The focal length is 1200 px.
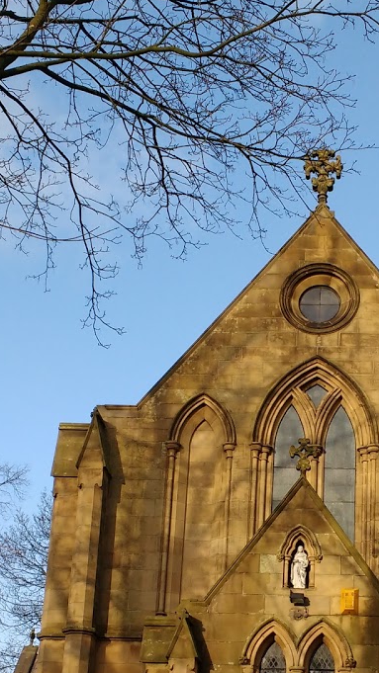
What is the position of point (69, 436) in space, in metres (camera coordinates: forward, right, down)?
(24.25, -2.40, 2.03)

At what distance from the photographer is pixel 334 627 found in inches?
687

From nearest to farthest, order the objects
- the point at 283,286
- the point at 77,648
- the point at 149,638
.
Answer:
1. the point at 149,638
2. the point at 77,648
3. the point at 283,286

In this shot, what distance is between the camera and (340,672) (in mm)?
17162

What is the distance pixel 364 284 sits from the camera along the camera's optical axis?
82.4ft

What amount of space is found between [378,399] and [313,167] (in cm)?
484

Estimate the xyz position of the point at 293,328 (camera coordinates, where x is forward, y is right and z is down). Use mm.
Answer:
(24845, 2153, -154)

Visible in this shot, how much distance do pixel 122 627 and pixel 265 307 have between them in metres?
7.30

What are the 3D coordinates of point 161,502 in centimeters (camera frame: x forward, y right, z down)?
(2352, -55, 328)

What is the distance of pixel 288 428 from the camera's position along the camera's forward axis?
79.2 feet

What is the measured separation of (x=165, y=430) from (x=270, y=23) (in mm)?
16369

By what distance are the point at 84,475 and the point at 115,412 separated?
1.74m

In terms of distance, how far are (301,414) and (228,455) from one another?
67.7 inches

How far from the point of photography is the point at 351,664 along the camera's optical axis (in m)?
17.1

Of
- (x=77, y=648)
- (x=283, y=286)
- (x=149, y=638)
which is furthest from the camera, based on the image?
(x=283, y=286)

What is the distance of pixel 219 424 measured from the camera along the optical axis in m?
24.2

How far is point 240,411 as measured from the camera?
24.1m

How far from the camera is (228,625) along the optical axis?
1789 cm

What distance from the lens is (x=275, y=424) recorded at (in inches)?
949

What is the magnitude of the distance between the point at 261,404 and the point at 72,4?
53.8 ft

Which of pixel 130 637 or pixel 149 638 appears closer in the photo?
pixel 149 638

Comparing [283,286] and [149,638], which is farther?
[283,286]
